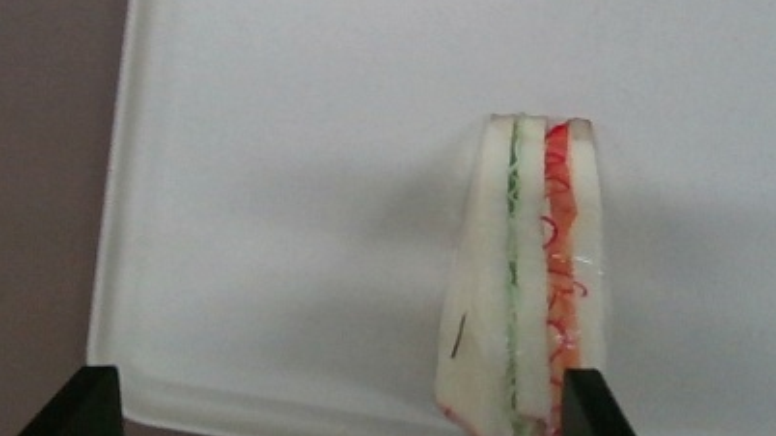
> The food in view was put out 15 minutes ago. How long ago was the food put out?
15 minutes ago
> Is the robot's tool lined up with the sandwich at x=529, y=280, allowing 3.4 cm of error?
no
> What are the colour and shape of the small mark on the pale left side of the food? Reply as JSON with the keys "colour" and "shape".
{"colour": "black", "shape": "short line"}
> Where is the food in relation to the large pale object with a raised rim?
The food is lying on top of the large pale object.
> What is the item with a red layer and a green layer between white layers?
A sandwich wedge
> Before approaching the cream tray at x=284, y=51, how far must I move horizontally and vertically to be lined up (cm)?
It needs 4.0 cm left and 6.1 cm up.
